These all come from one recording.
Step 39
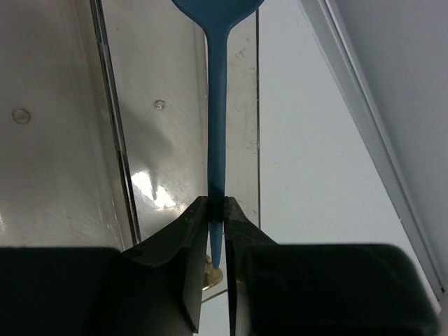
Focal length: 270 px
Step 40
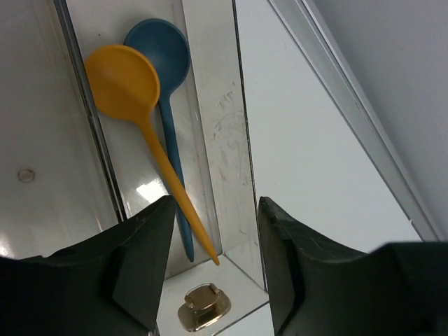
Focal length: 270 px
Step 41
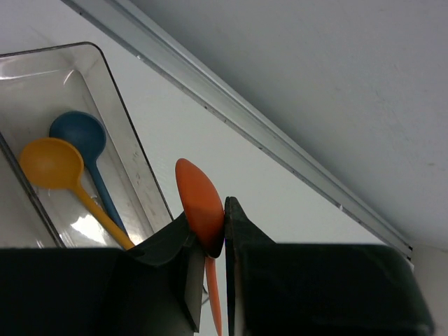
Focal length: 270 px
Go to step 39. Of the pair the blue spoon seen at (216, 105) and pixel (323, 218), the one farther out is pixel (323, 218).
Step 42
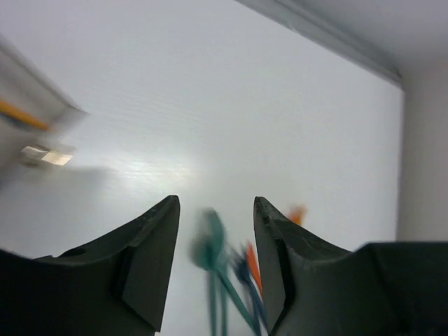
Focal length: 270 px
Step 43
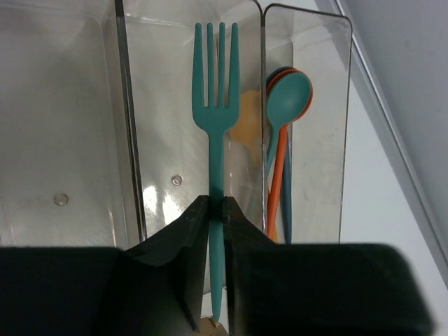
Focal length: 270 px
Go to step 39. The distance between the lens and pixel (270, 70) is 22.4 cm.
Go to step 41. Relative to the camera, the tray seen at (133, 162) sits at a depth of 23.3 cm.
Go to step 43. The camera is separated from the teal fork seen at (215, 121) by 13.6 cm.
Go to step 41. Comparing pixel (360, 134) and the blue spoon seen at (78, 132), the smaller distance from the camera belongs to the blue spoon seen at (78, 132).
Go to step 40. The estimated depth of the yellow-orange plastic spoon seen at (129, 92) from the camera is 16.5 cm.
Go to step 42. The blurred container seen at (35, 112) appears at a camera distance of 22.0 cm.
